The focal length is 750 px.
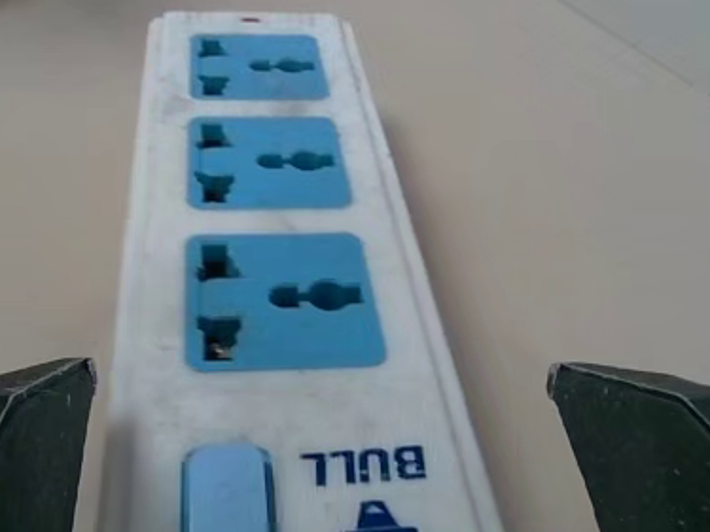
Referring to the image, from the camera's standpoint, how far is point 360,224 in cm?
14.0

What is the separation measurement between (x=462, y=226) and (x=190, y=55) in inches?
3.25

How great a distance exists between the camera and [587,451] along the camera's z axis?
0.319 ft

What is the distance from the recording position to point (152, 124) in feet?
0.502

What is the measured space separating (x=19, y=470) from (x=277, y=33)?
15.0 cm

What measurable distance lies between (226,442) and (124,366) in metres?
0.020

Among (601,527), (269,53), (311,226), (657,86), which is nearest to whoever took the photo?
(601,527)

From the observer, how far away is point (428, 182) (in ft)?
0.707

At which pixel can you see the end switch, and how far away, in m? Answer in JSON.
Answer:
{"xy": [228, 510], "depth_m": 0.090}

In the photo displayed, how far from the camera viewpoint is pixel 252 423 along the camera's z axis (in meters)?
0.102

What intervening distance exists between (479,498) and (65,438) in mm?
55

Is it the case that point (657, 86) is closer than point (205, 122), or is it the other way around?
point (205, 122)

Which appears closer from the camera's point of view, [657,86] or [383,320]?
[383,320]

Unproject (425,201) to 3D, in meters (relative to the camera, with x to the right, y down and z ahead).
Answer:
(0.019, -0.017, 0.209)

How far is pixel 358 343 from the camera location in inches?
4.56

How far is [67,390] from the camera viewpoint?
8.8cm

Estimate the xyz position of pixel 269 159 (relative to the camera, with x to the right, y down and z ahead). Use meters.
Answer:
(-0.018, -0.022, 0.153)

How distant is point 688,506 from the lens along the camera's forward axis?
0.076 m
